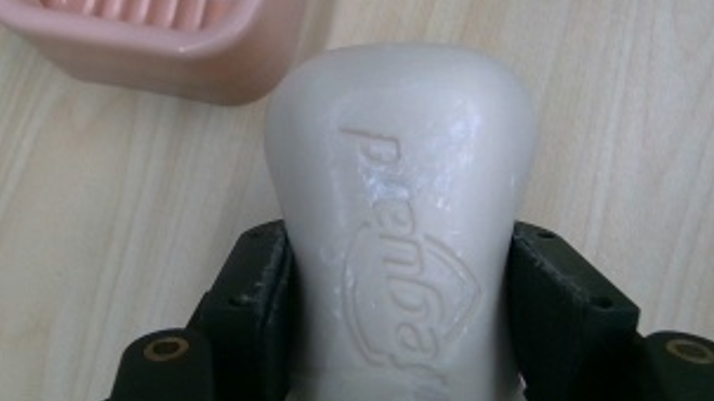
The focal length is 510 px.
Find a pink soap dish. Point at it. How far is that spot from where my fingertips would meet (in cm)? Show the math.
Where the fingertips would meet: at (394, 263), depth ≈ 11.4 cm
Pink soap dish: at (168, 20), depth ≈ 14.0 cm
Forward = object depth − fingertip depth = 14.0 − 11.4 = 2.6 cm
Right of the fingertips ≈ -6.0 cm
Down from the fingertips ≈ -6.5 cm
Straight-line distance = √(forward² + right² + down²) = √(2.6² + (-6.0)² + (-6.5)²) = 9.2 cm
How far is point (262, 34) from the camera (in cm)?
13.7
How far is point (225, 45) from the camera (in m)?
0.133
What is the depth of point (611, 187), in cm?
15.5
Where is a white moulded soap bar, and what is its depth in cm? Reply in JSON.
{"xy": [401, 135], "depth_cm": 7.5}
